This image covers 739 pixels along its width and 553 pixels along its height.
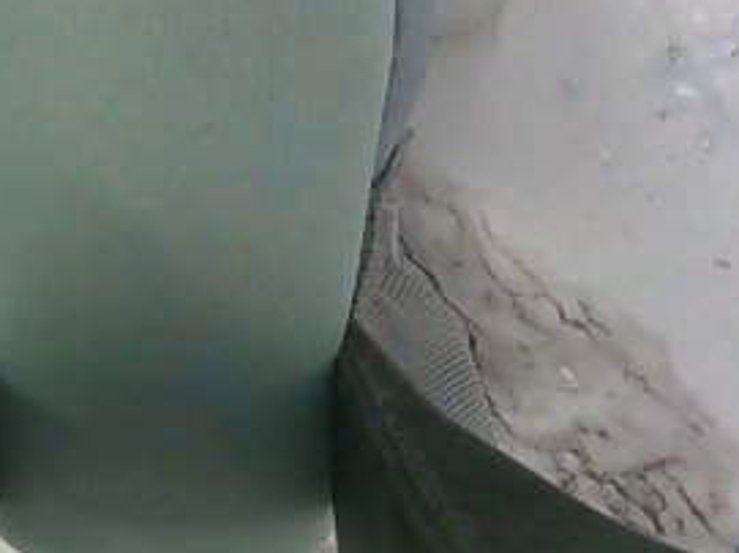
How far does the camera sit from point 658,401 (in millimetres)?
195

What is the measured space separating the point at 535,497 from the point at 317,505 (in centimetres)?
5.6

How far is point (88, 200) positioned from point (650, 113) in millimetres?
93

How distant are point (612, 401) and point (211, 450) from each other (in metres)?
0.09

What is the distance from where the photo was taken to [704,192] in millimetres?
175

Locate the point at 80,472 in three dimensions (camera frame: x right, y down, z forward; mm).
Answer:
(-36, 24, 131)

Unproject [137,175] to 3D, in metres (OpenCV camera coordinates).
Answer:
(-0.025, -0.011, 0.113)

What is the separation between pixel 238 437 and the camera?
5.14 inches

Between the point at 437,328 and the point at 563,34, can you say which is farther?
the point at 437,328

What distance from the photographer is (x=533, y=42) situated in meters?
0.16

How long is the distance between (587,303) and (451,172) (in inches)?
1.30

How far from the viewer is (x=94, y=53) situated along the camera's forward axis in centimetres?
10.7

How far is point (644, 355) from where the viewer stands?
0.625 ft

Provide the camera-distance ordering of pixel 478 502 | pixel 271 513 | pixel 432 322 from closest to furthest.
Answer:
pixel 478 502
pixel 271 513
pixel 432 322

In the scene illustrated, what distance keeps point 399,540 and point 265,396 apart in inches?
1.76

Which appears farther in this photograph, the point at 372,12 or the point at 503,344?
the point at 503,344

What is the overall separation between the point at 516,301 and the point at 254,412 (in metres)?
0.07

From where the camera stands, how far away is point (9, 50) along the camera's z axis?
108 millimetres

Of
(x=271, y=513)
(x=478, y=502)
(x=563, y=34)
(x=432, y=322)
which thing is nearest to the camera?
(x=478, y=502)

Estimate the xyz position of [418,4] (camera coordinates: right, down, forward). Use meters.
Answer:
(0.007, -0.041, 0.161)

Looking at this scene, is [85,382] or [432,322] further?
[432,322]

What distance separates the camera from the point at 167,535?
13.7cm

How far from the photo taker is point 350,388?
4.80 inches
